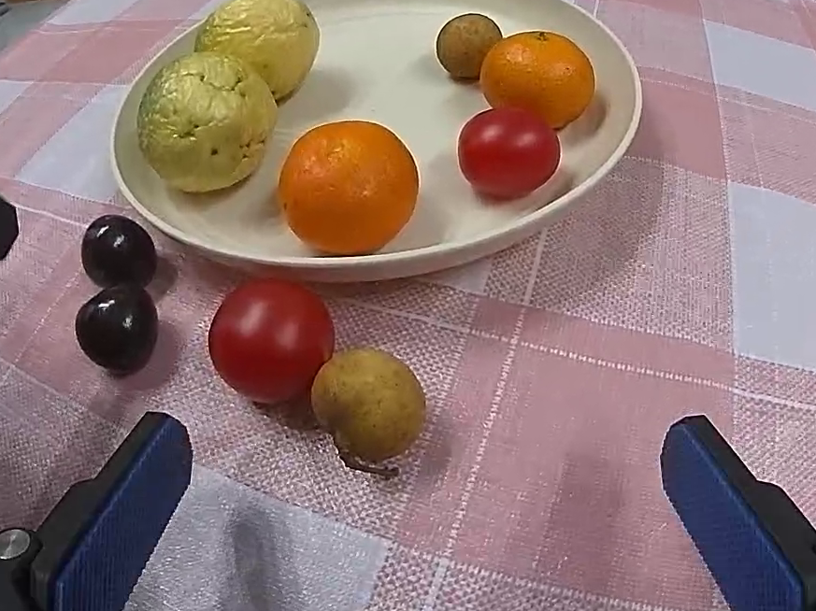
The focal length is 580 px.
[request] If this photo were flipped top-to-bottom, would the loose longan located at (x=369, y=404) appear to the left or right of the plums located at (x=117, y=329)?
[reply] right
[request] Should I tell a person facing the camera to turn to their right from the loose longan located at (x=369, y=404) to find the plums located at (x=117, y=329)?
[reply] yes
